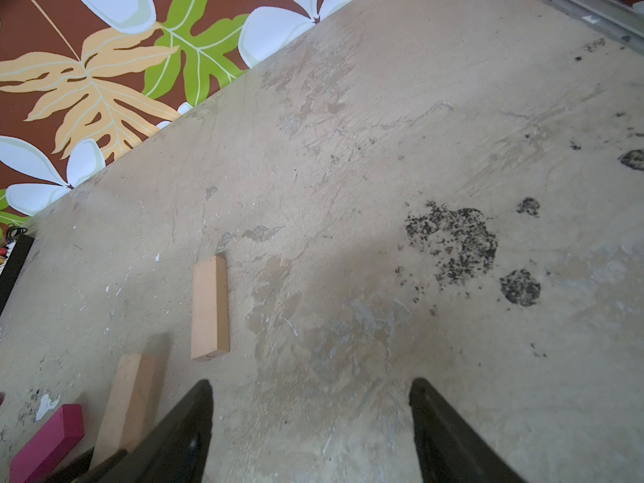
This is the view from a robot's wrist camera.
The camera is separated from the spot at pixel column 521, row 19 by 234 millimetres.
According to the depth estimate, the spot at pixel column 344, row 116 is 264 millimetres from the camera.
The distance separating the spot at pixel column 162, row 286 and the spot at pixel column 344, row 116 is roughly 234 millimetres.
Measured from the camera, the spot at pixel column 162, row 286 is 257 millimetres away.
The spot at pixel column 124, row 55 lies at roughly 354 millimetres from the camera.
